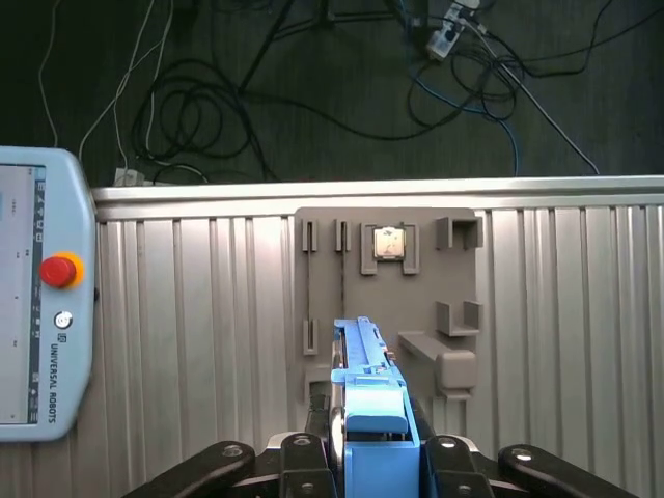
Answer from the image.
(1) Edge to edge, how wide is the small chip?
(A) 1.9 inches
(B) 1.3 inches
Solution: (B)
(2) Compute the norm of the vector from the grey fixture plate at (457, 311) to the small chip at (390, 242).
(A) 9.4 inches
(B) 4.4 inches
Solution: (B)
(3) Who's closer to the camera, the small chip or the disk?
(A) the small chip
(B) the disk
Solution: (B)
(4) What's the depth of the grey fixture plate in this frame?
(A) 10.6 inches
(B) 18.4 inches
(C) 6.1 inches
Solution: (B)
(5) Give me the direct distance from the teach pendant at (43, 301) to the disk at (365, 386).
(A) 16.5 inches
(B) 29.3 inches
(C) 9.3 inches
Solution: (A)
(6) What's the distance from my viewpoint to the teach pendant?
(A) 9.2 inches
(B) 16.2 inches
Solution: (B)
